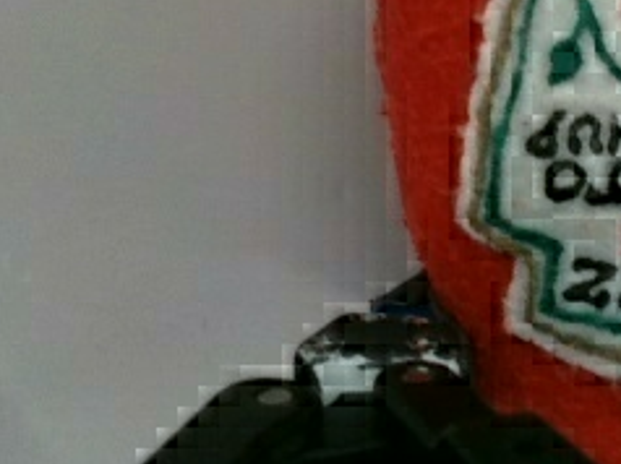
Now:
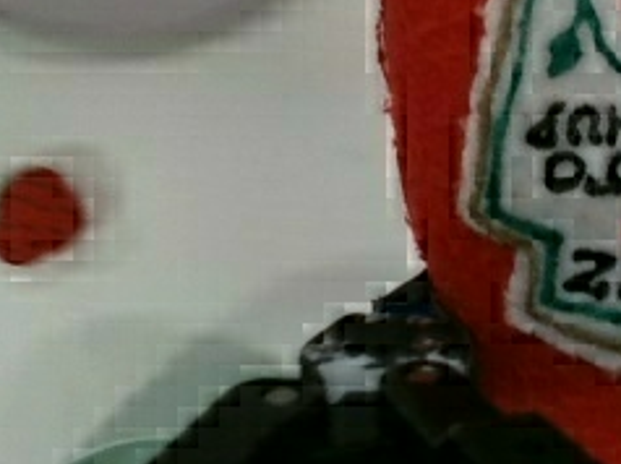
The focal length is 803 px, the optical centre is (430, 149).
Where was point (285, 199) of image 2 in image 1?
out of view
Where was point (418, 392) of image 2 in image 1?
on the gripper
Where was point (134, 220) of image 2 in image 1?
out of view
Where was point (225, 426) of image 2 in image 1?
on the gripper
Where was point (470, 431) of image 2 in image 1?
on the gripper
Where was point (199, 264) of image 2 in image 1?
out of view
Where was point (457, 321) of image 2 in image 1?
on the gripper
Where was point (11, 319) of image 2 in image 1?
out of view
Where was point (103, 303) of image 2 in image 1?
out of view
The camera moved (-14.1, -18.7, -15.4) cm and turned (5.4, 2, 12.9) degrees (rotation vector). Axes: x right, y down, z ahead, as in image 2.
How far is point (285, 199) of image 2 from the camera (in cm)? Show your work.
Match in image 1: out of view, so can't triangulate
Depth ≈ 33.2 cm
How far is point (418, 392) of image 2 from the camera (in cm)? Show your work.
Match in image 1: it moves with the camera, so can't triangulate
Depth ≈ 10.5 cm
